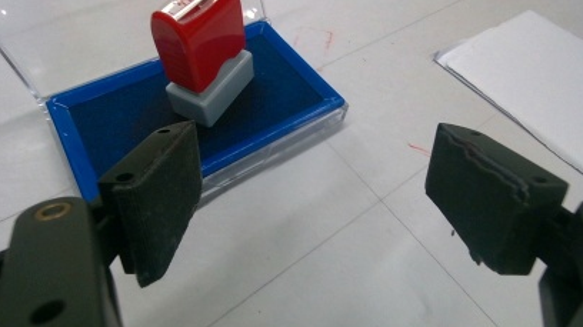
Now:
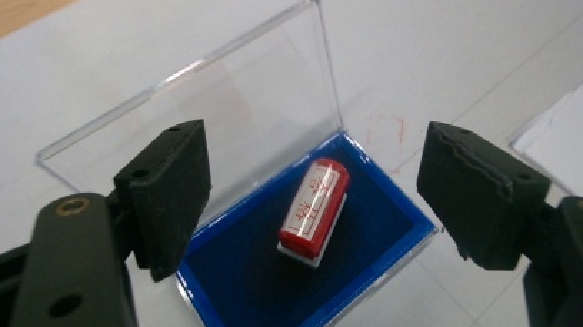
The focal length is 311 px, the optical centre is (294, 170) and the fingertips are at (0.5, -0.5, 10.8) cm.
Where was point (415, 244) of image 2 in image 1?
[320, 114]
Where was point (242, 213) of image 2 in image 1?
[140, 77]
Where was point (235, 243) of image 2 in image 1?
[127, 100]
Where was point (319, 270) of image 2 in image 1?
[214, 128]
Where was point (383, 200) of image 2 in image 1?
[295, 78]
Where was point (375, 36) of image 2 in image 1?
out of view
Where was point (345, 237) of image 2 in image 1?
[248, 104]
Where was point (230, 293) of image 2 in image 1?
[109, 140]
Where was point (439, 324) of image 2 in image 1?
[341, 200]
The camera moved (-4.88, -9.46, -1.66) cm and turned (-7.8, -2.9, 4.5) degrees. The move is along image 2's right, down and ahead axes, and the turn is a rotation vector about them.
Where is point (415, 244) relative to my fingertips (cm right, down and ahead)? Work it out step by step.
In image 1: (320, 114)
Lens distortion: small
Corrected for the turn = (320, 114) rotated by (7.8, 2.9, -4.5) degrees = (331, 66)
Shift in y = 66 − 244 = -178 px
Pixels from centre = 66 − 170 = -104 px
Depth = (focal length × move down − pixels from centre × move ahead) ÷ shift = (311 × (-9.46) − (-104) × (-1.66)) ÷ (-178) = (-2942.06 − 172.64) ÷ (-178) = -3114.7 ÷ (-178) = 17.5 cm
Right of the camera = (x − centre x) × depth ÷ focal length = (415 − 294) × 17.5 ÷ 311 = 6.8 cm
Down from the camera = (y − centre y) × depth ÷ focal length = (244 − 170) × 17.5 ÷ 311 = 4.2 cm
Offset = (right, down, depth) − fingertips = (6.8, 4.2, 17.5) − (0.5, -0.5, 10.8) = (6.3, 4.7, 6.7) cm
Between the fingers? no
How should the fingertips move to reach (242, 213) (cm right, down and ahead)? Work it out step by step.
In image 1: (140, 77)
Lens distortion: small
Corrected for the turn = (140, 77) rotated by (7.8, 2.9, -4.5) degrees = (144, 44)
Shift in y = 44 − 213 = -169 px
Pixels from centre = 44 − 170 = -126 px
Depth = (focal length × move down − pixels from centre × move ahead) ÷ shift = (311 × (-9.46) − (-126) × (-1.66)) ÷ (-169) = (-2942.06 − 209.16) ÷ (-169) = -3151.22 ÷ (-169) = 18.6 cm
Right of the camera = (x − centre x) × depth ÷ focal length = (242 − 294) × 18.6 ÷ 311 = -3.1 cm
Down from the camera = (y − centre y) × depth ÷ focal length = (213 − 170) × 18.6 ÷ 311 = 2.6 cm
Offset = (right, down, depth) − fingertips = (-3.1, 2.6, 18.6) − (0.5, -0.5, 10.8) = (-3.6, 3.1, 7.8) cm
Between the fingers? no
